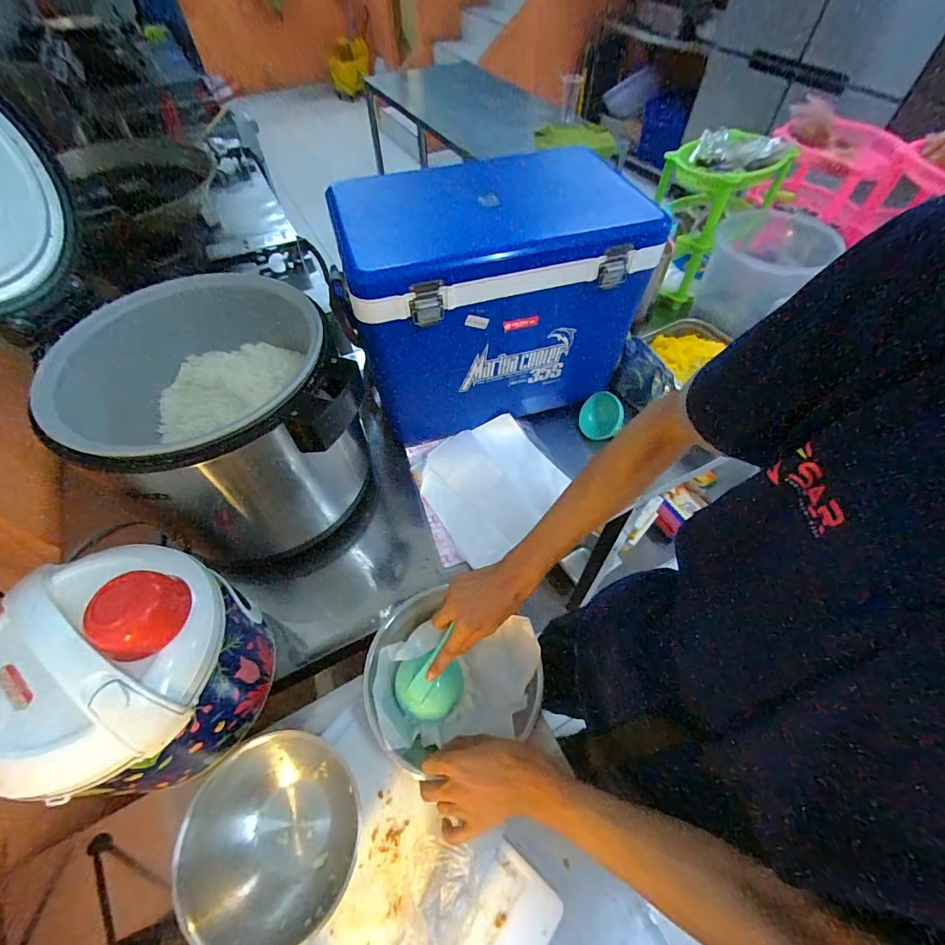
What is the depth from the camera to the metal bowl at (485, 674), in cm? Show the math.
Opposite edges: (422, 592), (422, 779)
Physical size across the line of sight: about 26.7 cm
Apparent size = 779 - 592 = 187 px
Focal length: about 420 px
Distance = focal length * physical size / apparent size = 420 * 26.7 / 187 = 60.0 cm
